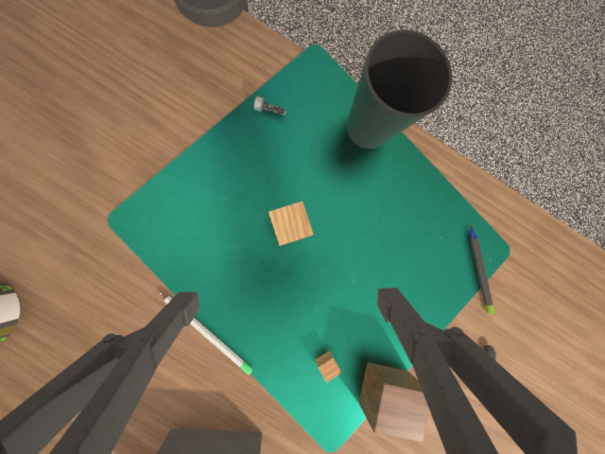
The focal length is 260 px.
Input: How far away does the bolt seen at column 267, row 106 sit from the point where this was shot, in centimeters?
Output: 30.7 cm, roughly.
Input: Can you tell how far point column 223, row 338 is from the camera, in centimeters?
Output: 29.1 cm from the camera.
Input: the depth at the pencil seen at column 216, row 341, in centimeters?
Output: It's roughly 28.4 cm from the lens.
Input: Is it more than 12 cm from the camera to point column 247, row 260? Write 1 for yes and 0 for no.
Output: 1
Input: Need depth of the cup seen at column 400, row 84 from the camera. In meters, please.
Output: About 0.282 m.
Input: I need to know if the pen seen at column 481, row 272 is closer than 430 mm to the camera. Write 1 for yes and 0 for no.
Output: 1
